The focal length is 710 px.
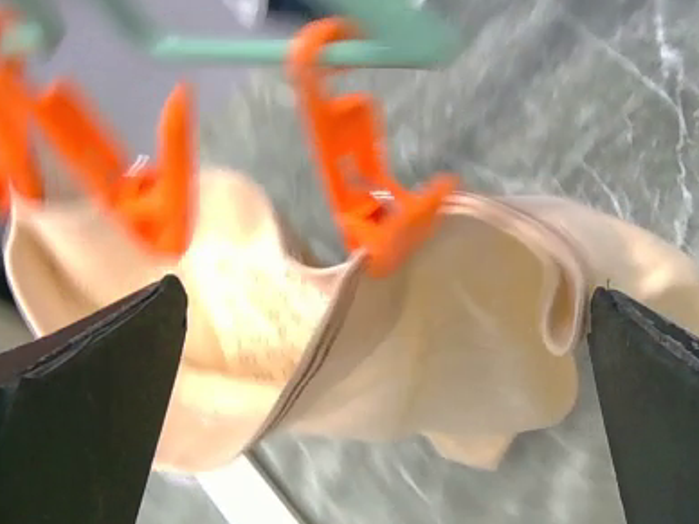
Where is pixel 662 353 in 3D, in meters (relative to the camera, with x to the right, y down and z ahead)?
(0.047, 0.014, 0.103)

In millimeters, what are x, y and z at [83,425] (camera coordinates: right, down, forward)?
(-39, 24, 110)

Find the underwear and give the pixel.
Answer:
(453, 339)

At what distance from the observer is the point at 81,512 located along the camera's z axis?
0.110 m

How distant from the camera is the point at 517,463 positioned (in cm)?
40.0

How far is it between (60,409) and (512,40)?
1.633ft

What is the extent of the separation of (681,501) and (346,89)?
49.5cm

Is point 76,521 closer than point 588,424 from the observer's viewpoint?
Yes

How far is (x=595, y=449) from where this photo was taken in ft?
1.280

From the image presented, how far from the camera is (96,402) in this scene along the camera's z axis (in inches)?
4.48

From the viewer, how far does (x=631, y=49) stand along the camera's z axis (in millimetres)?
495

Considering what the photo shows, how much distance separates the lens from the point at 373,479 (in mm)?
421

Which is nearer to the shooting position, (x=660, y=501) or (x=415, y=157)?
(x=660, y=501)

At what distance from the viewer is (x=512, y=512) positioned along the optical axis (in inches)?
15.37

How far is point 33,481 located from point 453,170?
1.399 feet

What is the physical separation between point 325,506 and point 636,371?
33.8cm

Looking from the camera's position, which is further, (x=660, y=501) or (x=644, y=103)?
(x=644, y=103)

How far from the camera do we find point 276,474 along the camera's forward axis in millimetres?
440
